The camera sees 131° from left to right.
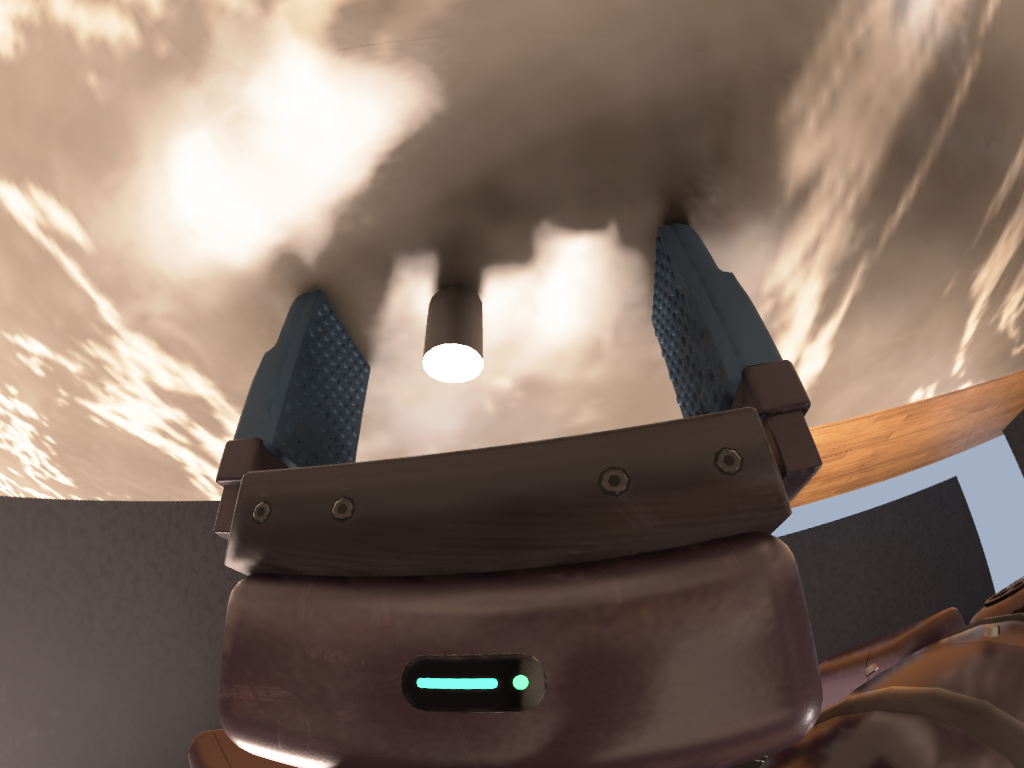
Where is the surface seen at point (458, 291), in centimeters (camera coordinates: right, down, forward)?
(-1.5, -2.6, 12.2)

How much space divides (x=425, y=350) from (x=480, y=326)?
0.67 inches

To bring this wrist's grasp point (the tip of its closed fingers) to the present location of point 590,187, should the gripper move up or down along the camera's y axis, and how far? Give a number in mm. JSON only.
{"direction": "up", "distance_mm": 24}

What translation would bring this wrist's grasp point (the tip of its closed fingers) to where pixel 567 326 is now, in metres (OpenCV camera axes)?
(0.023, 0.006, 0.009)

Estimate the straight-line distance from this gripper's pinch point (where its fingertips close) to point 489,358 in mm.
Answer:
25

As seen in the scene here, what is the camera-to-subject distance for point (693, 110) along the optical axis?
83 mm

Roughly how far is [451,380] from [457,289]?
26 millimetres

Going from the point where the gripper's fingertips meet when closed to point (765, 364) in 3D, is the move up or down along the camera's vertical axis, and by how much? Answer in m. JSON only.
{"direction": "down", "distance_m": 0.020}

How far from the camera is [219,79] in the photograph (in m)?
0.067

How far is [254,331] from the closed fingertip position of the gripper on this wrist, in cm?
8.1

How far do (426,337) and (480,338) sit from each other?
1.4 centimetres

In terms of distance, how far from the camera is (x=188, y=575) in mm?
2250

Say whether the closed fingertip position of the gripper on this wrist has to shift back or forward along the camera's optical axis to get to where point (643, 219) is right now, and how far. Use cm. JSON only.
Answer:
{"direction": "back", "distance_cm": 2.2}

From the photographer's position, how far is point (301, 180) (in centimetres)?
9.2

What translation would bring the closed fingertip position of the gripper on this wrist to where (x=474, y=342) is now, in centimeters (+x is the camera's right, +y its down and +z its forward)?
(-0.4, 1.3, -1.5)

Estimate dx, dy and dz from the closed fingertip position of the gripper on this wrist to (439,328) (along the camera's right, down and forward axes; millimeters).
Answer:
(-14, 9, -15)

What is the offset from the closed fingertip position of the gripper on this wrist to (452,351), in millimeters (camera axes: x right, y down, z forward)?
(-10, 16, -17)

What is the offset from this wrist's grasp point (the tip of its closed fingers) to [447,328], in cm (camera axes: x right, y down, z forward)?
(-1.1, 1.0, -1.6)

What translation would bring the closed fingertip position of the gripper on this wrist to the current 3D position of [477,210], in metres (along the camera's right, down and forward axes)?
(-0.003, -0.019, -0.025)

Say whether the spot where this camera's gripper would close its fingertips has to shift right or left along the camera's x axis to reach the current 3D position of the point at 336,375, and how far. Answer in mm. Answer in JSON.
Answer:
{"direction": "left", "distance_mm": 45}
